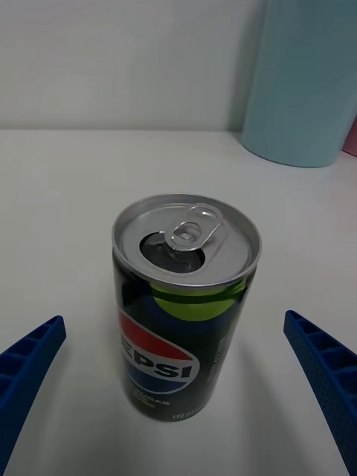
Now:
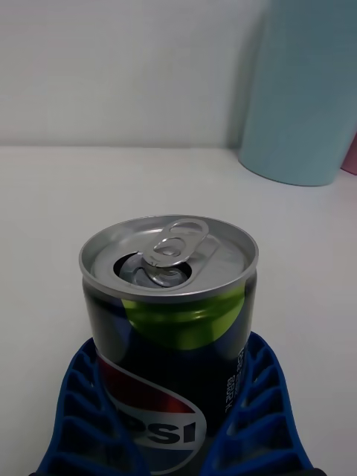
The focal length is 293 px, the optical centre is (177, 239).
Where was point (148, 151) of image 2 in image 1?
[151, 135]
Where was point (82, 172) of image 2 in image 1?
[87, 155]
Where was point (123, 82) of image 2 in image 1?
[125, 65]
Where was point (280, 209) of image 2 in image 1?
[281, 189]
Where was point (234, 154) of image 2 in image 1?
[236, 137]
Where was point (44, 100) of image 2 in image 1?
[48, 85]
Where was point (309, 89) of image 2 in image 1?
[310, 70]
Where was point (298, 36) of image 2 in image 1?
[300, 15]
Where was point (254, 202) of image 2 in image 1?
[256, 183]
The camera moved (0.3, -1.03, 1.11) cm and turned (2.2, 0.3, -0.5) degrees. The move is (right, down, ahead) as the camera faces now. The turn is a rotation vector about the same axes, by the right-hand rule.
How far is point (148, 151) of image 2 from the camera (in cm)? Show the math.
In image 1: (151, 135)
Lens distortion: small
With the camera's turn undone = (151, 135) rotated by (-2.2, -0.3, 0.5) degrees = (151, 147)
Shift in y = 147 - 151 = -4 px, too small to triangulate
Estimated depth ≈ 46.8 cm
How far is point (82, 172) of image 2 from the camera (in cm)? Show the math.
In image 1: (87, 155)
Lens distortion: small
With the camera's turn undone = (87, 155) rotated by (-2.2, -0.3, 0.5) degrees = (87, 166)
Shift in y = 166 - 172 = -6 px, too small to triangulate
Estimated depth ≈ 38.7 cm
